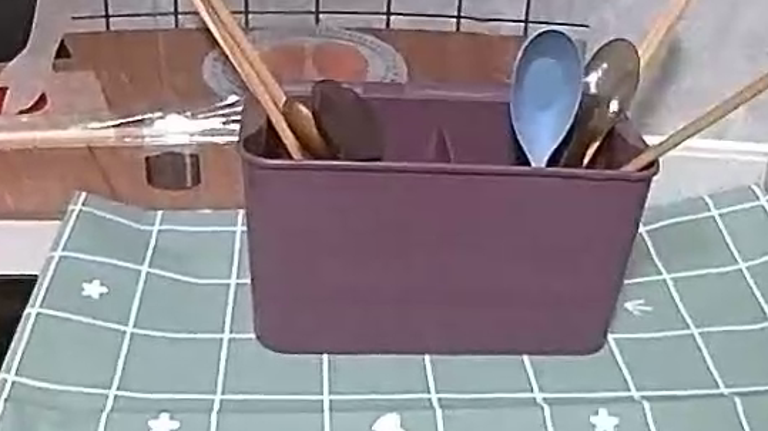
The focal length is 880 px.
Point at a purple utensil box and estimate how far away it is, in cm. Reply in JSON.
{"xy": [433, 246], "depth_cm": 39.4}
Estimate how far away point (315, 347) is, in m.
0.430
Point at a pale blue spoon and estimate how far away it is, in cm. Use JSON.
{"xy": [545, 86], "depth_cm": 39.6}
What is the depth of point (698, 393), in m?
0.406
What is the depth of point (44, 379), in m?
0.397
